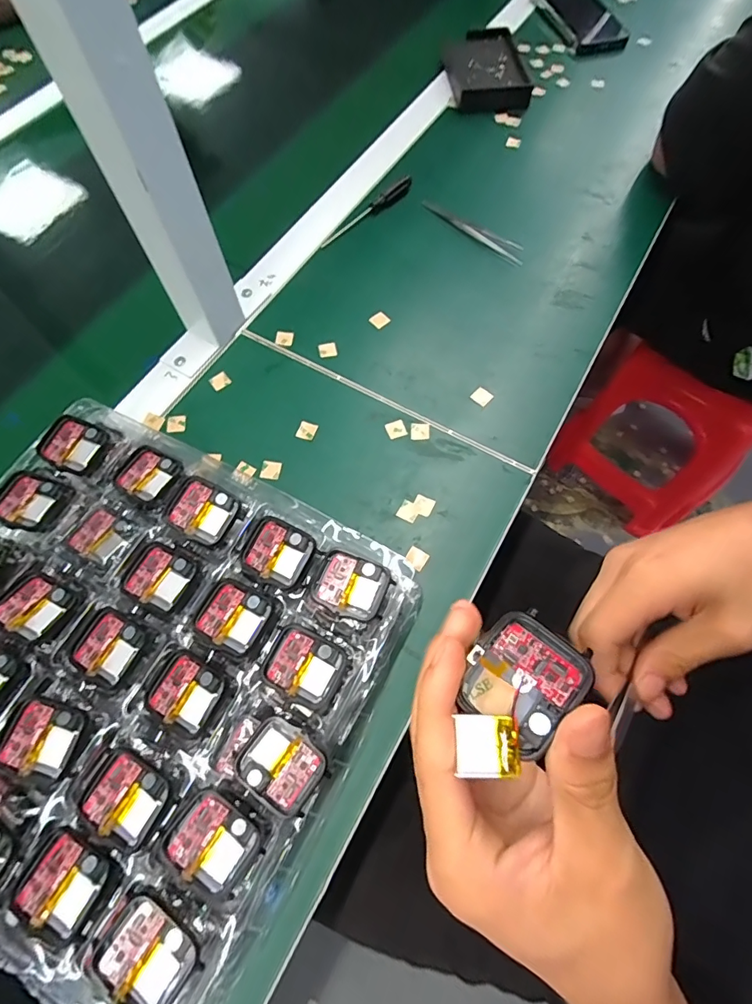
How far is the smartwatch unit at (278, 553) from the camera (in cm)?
28.5
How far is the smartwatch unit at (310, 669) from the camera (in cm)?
26.5
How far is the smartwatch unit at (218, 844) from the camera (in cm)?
23.4
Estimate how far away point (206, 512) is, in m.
0.294
